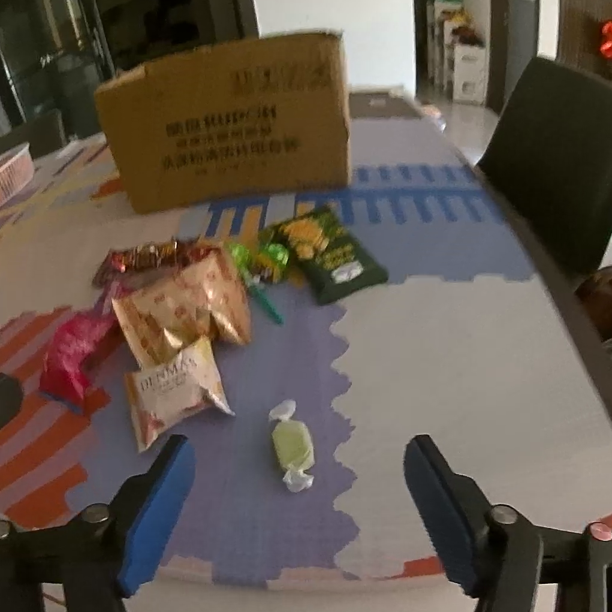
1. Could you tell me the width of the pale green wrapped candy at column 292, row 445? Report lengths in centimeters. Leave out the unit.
1.9
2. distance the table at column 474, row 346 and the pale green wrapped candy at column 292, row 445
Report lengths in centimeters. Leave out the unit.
12.5
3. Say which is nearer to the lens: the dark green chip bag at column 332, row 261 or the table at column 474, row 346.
table
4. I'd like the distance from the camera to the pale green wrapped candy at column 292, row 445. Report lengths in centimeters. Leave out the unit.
17.3
